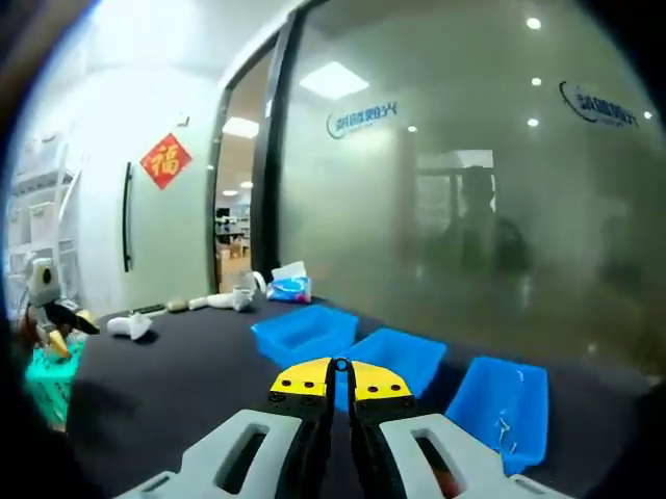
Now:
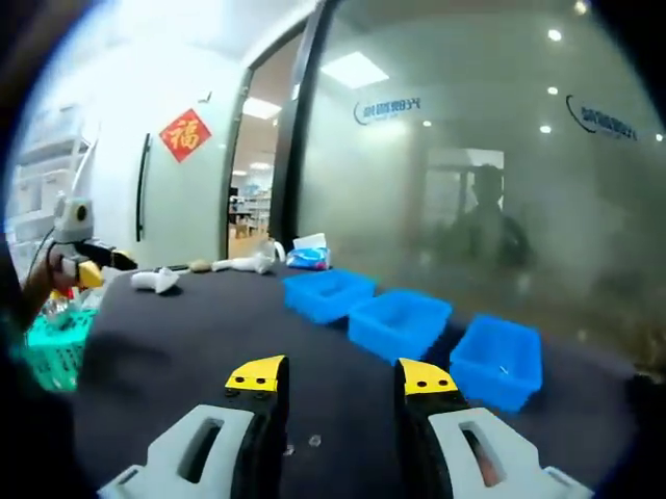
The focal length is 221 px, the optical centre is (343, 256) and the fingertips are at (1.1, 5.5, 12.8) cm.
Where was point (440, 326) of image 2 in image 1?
[434, 367]
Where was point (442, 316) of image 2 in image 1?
[436, 357]
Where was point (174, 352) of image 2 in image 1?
[149, 404]
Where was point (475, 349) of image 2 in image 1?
[473, 398]
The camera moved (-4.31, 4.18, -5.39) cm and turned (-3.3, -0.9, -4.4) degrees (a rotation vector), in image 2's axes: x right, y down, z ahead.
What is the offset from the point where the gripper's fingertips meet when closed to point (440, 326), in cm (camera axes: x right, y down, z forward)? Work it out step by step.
Same point in image 1: (434, 367)
Lens distortion: too large to triangulate
Depth by eye ≈ 30.7 cm
Right of the camera ≈ 15.0 cm
Down from the camera ≈ 11.0 cm
From the fingertips = (right, down, depth) − fingertips = (15.0, 11.0, 30.7) − (1.1, 5.5, 12.8) = (13.9, 5.5, 17.9) cm
Between the fingers? no
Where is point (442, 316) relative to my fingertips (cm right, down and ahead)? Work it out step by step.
Same point in image 1: (436, 357)
Lens distortion: too large to triangulate
Depth by eye ≈ 32.6 cm
Right of the camera ≈ 16.2 cm
Down from the camera ≈ 9.9 cm
From the fingertips = (right, down, depth) − fingertips = (16.2, 9.9, 32.6) − (1.1, 5.5, 12.8) = (15.1, 4.4, 19.8) cm
Between the fingers? no
